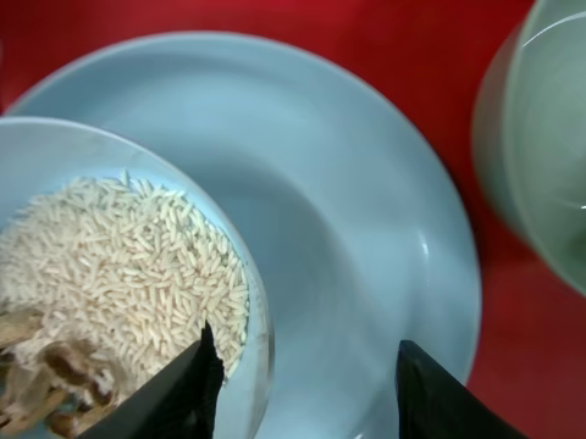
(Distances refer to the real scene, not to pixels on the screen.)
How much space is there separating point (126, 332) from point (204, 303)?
30 mm

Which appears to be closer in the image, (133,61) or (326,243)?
(133,61)

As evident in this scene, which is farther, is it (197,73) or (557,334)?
(557,334)

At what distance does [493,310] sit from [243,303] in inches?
4.02

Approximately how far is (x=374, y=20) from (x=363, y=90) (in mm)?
35

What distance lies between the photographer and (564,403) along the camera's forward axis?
166 millimetres

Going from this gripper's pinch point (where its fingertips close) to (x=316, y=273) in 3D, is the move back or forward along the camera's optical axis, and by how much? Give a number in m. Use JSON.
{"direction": "forward", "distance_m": 0.062}

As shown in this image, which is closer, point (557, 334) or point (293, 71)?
point (293, 71)

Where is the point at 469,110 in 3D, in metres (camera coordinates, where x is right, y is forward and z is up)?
(0.068, 0.150, 0.042)

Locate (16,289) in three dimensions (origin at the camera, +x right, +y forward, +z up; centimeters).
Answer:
(-10.0, 14.6, -2.5)

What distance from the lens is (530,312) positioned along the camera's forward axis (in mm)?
160

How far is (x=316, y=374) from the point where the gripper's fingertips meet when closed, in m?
0.074

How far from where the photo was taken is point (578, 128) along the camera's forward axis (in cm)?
14.9

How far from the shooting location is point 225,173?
0.490 feet

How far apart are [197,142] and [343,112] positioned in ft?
0.178

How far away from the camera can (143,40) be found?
0.134 meters

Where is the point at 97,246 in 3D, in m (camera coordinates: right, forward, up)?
(-0.071, 0.146, -0.010)

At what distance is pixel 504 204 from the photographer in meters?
0.132

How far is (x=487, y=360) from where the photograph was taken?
16.3cm

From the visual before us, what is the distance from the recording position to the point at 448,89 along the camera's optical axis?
14.8 centimetres

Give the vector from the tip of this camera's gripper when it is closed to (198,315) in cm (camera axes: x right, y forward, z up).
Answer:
(-3.7, 4.9, -0.1)

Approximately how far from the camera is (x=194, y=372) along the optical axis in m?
0.077

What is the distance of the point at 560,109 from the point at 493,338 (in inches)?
3.77

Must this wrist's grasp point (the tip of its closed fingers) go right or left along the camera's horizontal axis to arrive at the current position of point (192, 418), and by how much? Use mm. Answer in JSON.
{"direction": "left", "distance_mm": 22}

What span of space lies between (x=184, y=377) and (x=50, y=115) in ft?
0.370
